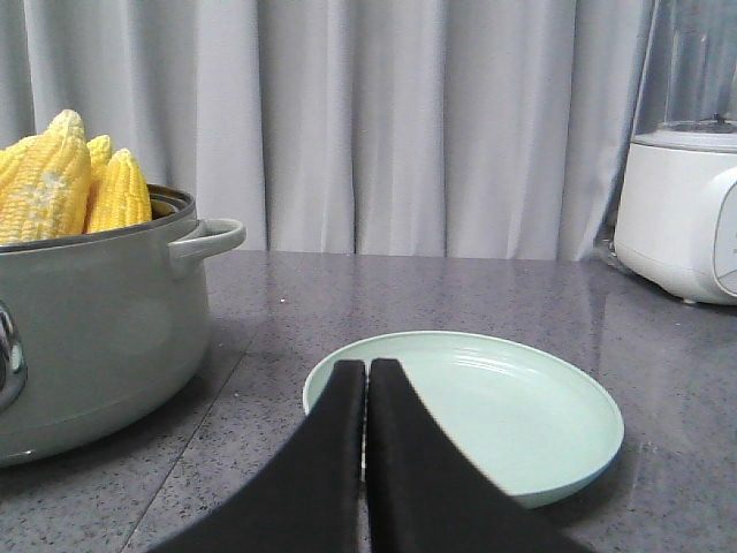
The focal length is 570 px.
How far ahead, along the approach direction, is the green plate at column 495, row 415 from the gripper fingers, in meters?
0.220 meters.

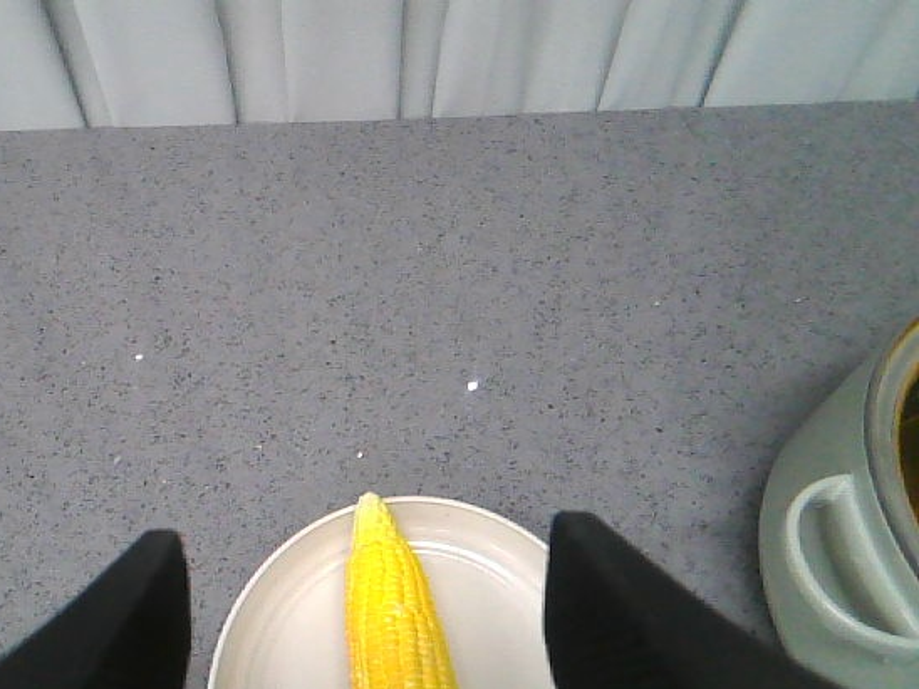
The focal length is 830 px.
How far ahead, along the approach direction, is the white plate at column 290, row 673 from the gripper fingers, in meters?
0.227 meters.

